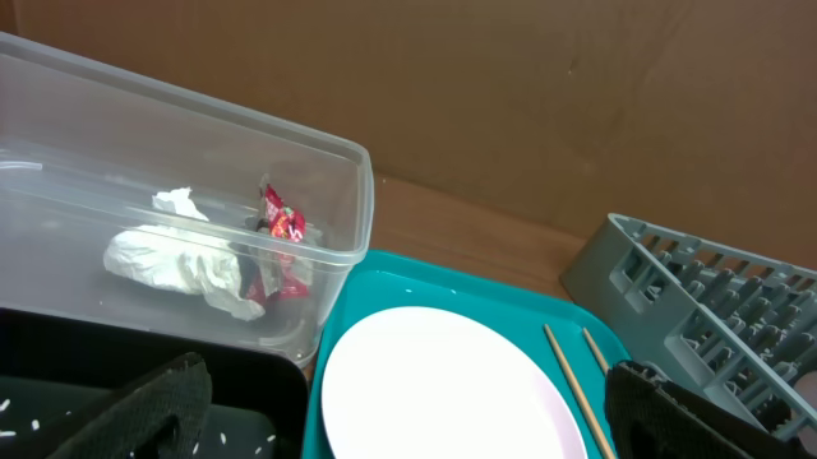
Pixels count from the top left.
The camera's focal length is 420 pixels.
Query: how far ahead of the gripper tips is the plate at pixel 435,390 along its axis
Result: Looks like 14.8 cm.
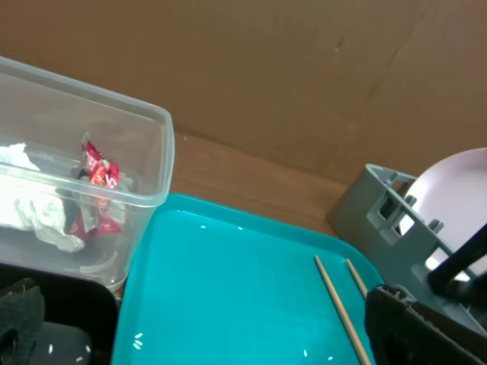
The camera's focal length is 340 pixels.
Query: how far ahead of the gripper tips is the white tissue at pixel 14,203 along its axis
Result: Looks like 16.9 cm.
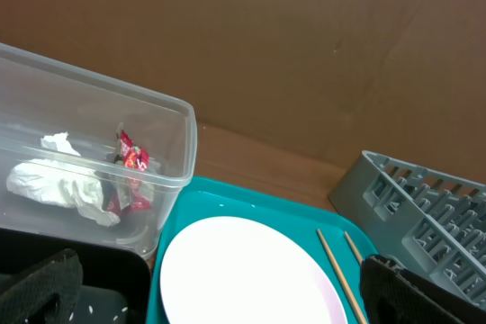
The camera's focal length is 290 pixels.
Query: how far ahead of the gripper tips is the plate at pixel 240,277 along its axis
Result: Looks like 14.6 cm.
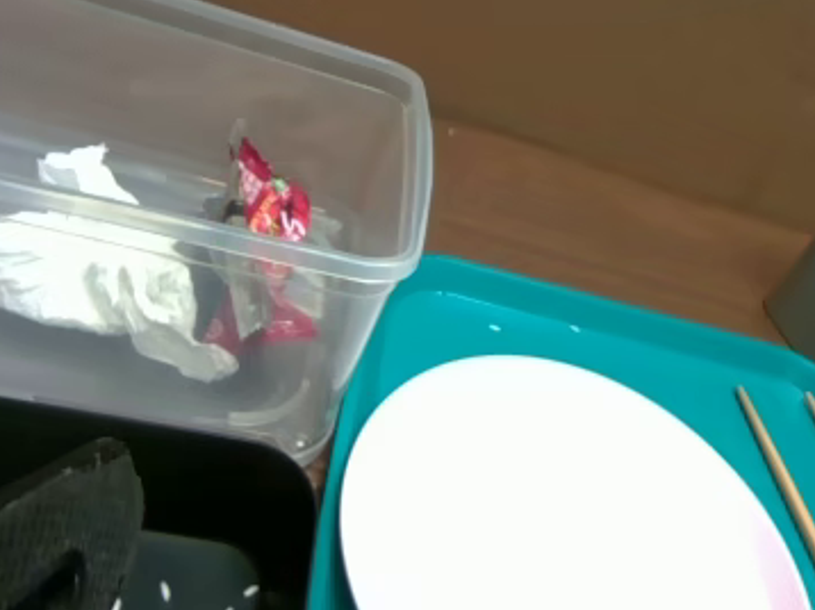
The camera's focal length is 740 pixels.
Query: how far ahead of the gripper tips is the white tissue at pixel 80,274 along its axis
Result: Looks like 17.1 cm.
